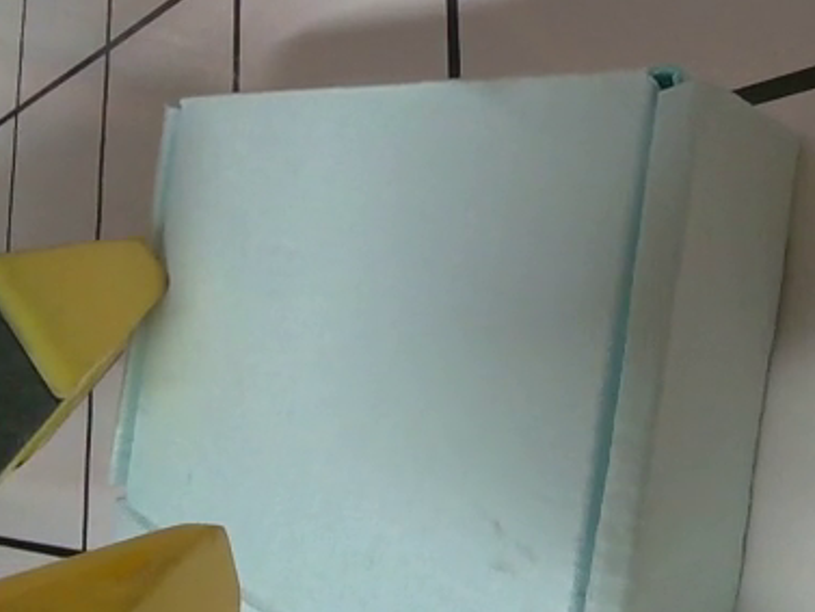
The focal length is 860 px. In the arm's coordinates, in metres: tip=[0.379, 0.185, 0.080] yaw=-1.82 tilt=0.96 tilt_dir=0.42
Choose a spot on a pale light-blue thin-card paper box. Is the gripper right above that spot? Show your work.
Pale light-blue thin-card paper box: pixel (448, 360)
Spot straight below the gripper: (792, 521)
Gap right in the image: about -0.038 m
Gap up in the image: about 0.027 m
Image right, in the arm's axes = (cos(yaw), sin(yaw)) = (cos(-1.82), sin(-1.82)) = (-0.247, -0.969)
Image up, in the arm's axes = (-sin(yaw), cos(yaw)) = (0.969, -0.247)
Move = gap right * image right + gap up * image up = -0.038 * (-0.247, -0.969) + 0.027 * (0.969, -0.247) = (0.036, 0.030) m
New position = tip + move = (0.379, 0.185) + (0.036, 0.030) = (0.415, 0.215) m
Distance to move = sqrt(0.036^2 + 0.030^2) = 0.047 m
Lined up (within 0.02 m)? 0.047 >= 0.02, so no
